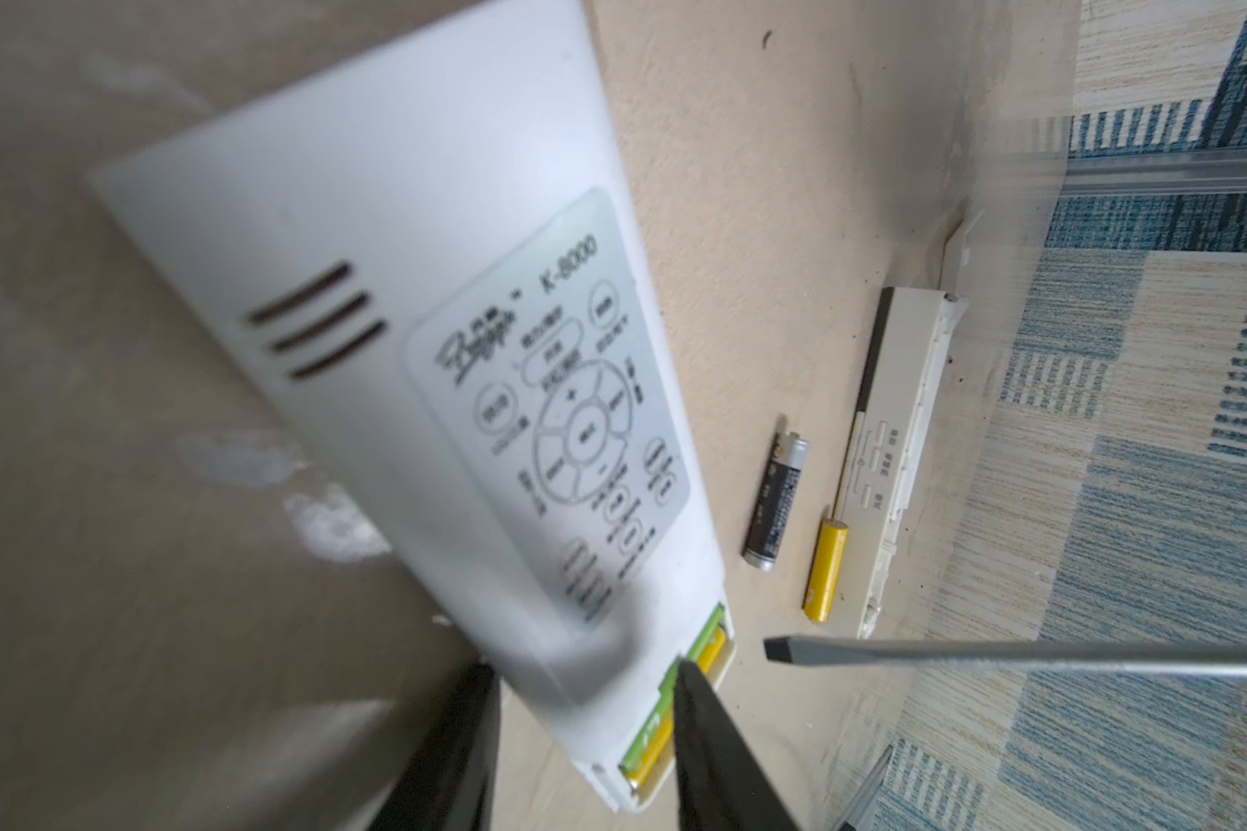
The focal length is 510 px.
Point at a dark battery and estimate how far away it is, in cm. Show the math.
Position in the image: (791, 450)
Opposite edges: (755, 565), (794, 433)
Size in the image = sqrt((794 - 755)**2 + (565 - 433)**2) = 138 px
Physical size ~ 4.2 cm
Depth = focal length * physical size / size in the image = 510 * 4.2 / 138 = 15.5 cm
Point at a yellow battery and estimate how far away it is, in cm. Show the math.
Position in the image: (832, 530)
Opposite edges: (814, 621), (836, 519)
Size in the image = sqrt((836 - 814)**2 + (621 - 519)**2) = 104 px
Physical size ~ 4.5 cm
Depth = focal length * physical size / size in the image = 510 * 4.5 / 104 = 22.1 cm
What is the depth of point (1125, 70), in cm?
51.4
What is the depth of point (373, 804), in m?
0.085
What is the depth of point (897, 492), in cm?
21.7
